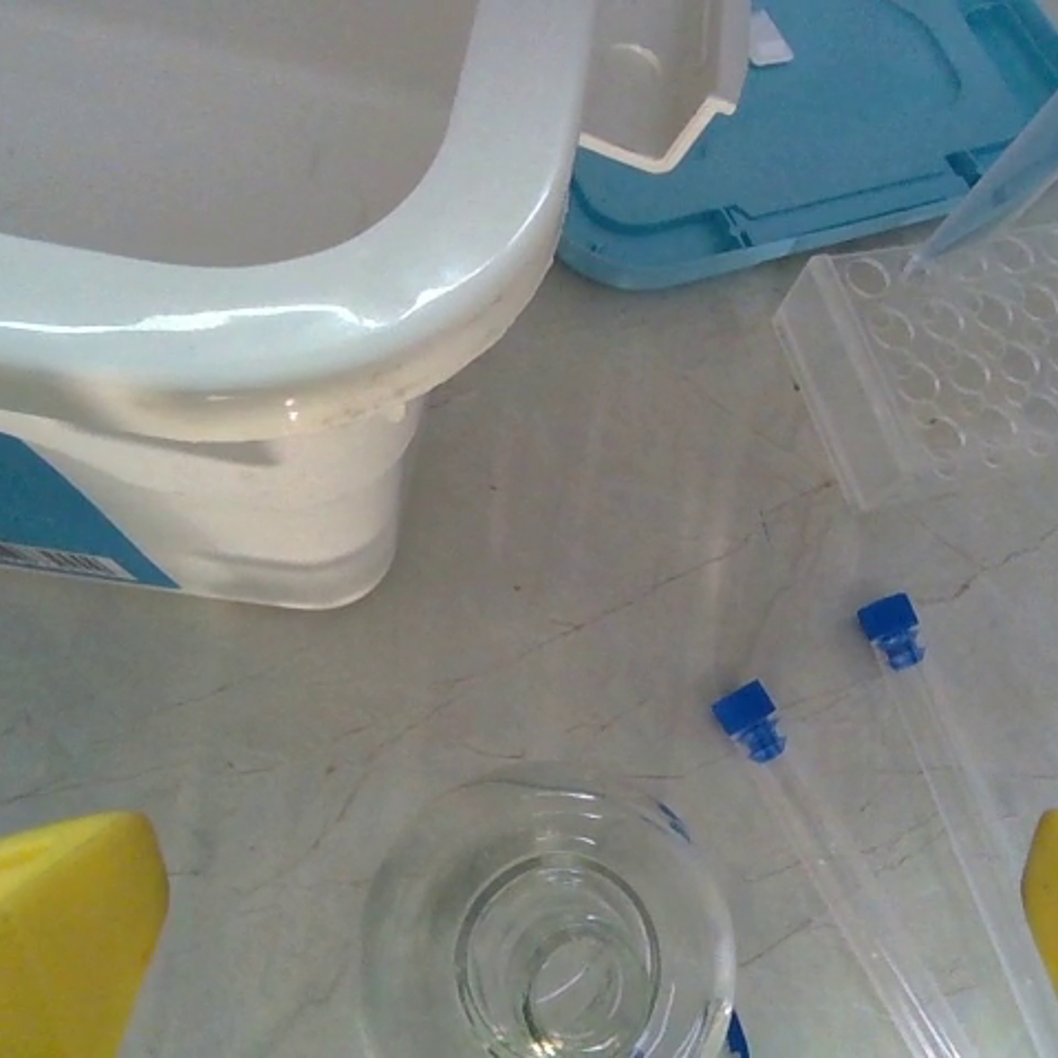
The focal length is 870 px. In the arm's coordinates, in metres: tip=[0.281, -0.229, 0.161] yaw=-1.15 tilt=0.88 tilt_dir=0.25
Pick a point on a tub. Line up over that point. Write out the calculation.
Tub: pixel (402, 263)
Going straight down, the gripper lands at: (505, 880)
Error right in the image ≈ -0.024 m
Error up in the image ≈ 0.050 m
Image right, in the arm's axes = (cos(yaw), sin(yaw)) = (cos(-1.15), sin(-1.15)) = (0.408, -0.913)
Image up, in the arm's axes = (-sin(yaw), cos(yaw)) = (0.913, 0.408)
Move = error right × image right + error up × image up = -0.024 × (0.408, -0.913) + 0.050 × (0.913, 0.408) = (0.036, 0.042) m
New position = tip + move = (0.281, -0.229) + (0.036, 0.042) = (0.317, -0.187) m
Length of the move = √(0.036² + 0.042²) = 0.055 m
Lined up before moving (within 0.02 m)? 0.055 ≥ 0.02, so no
